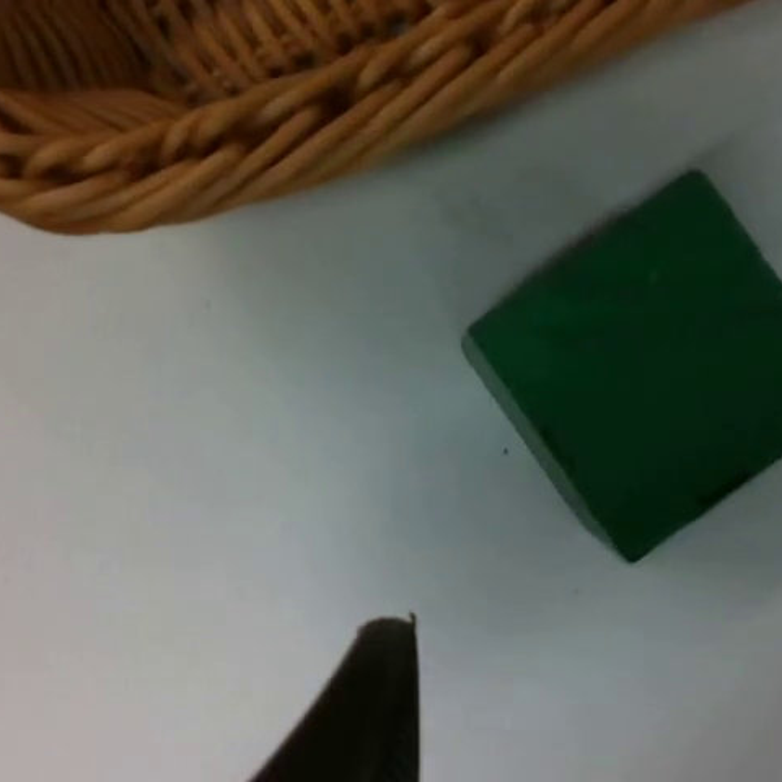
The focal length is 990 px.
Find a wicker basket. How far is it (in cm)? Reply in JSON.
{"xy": [96, 114], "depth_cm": 16.6}
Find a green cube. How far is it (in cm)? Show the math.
Position in the image: (658, 367)
Edges: (573, 248), (739, 484)
Apparent size = √((739 − 573)² + (484 − 248)²) = 289 px
Physical size ≈ 4.9 cm
Depth = focal length × physical size ÷ apparent size = 990 × 4.9 ÷ 289 = 16.8 cm
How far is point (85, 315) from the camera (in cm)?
21.3
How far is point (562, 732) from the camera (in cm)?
21.3
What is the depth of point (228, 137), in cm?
15.2
